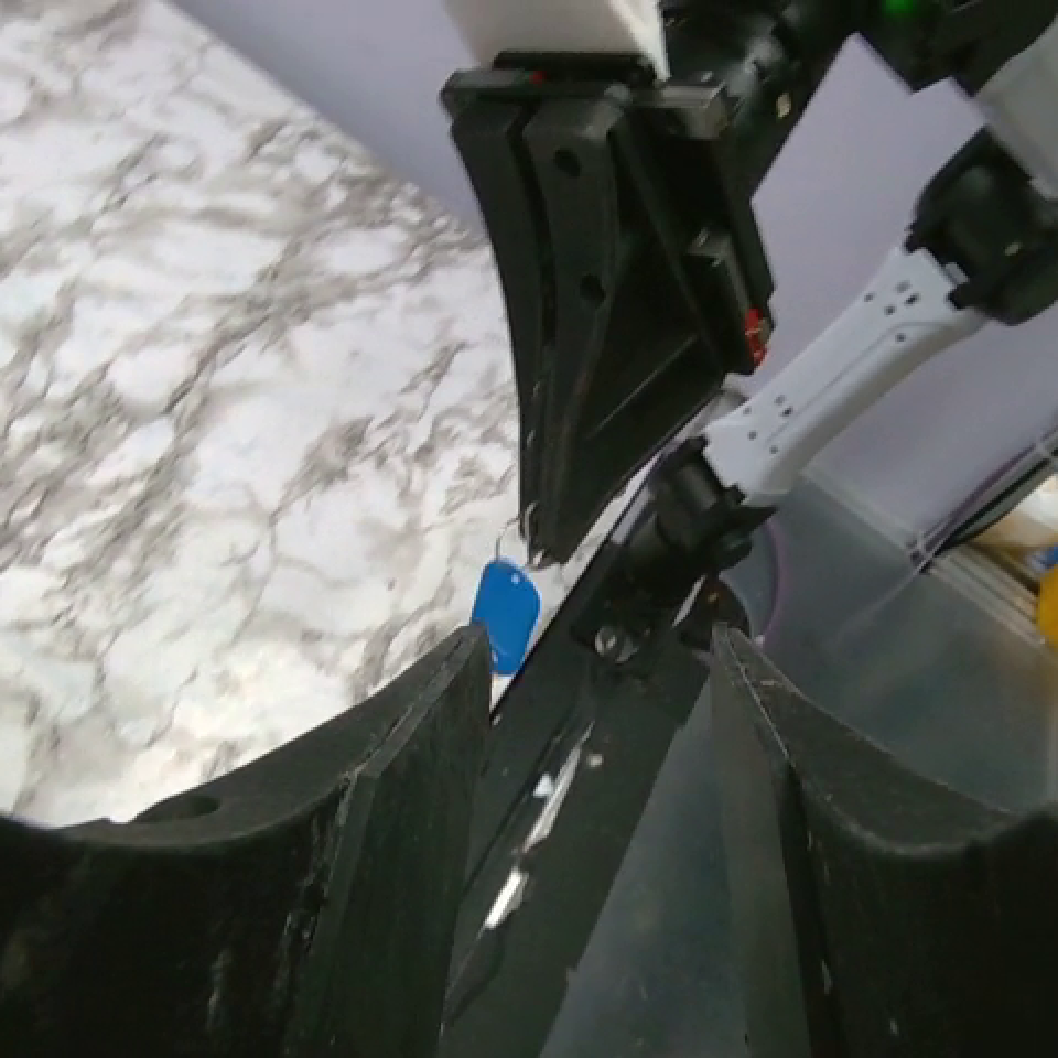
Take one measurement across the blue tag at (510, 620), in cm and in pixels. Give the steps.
Real size: about 1.9 cm
Endpoints: (474, 608), (534, 628)
Size in the image = sqrt((534 - 474)^2 + (628 - 608)^2) = 63 px
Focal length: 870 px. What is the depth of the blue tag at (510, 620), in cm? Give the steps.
Distance from the camera = focal length * real size / size in the image = 870 * 1.9 / 63 = 26.2 cm
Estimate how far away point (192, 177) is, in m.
0.736
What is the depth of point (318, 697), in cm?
53.3
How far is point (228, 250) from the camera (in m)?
0.707
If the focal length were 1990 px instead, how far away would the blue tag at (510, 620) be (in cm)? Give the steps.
Distance from the camera = focal length * real size / size in the image = 1990 * 1.9 / 63 = 60.0 cm
